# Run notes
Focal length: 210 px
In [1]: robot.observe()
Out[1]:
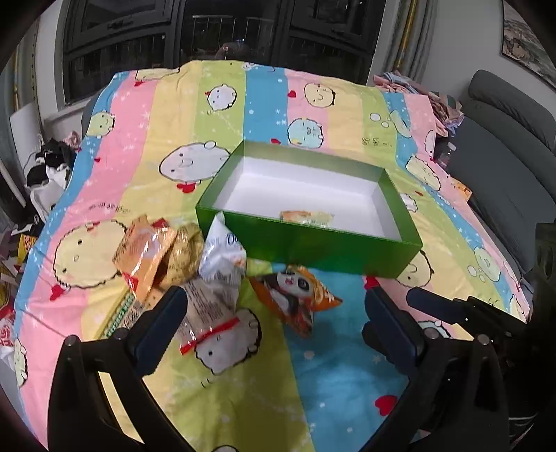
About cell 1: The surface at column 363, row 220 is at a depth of 346 mm.
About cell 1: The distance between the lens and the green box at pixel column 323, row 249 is 236 mm.
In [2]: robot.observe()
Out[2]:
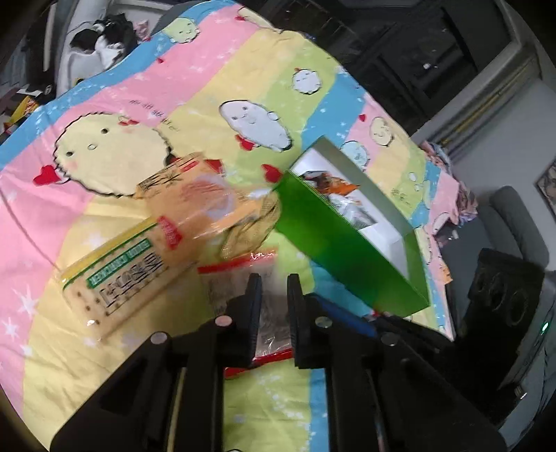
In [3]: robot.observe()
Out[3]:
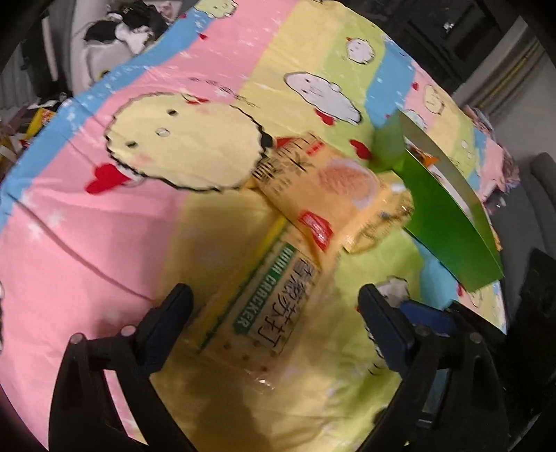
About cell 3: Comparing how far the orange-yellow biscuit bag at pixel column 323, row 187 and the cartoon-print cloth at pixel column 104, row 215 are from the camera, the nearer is the cartoon-print cloth.
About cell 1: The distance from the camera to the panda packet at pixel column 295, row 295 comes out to 179 mm.
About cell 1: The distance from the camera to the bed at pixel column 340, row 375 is 170 mm.
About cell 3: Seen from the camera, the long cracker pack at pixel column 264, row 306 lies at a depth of 101 mm.
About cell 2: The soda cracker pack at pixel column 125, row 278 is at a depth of 115 mm.
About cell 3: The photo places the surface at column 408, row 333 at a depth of 63 mm.
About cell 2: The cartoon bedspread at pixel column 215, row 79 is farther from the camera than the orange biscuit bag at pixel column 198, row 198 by 199 mm.
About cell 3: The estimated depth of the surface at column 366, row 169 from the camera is 137 mm.
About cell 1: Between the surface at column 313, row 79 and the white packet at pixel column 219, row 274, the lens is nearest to the white packet at pixel column 219, row 274.
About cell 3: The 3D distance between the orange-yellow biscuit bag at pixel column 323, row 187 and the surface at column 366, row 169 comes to 37 mm.
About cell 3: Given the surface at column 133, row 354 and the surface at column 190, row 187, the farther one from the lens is the surface at column 190, row 187.
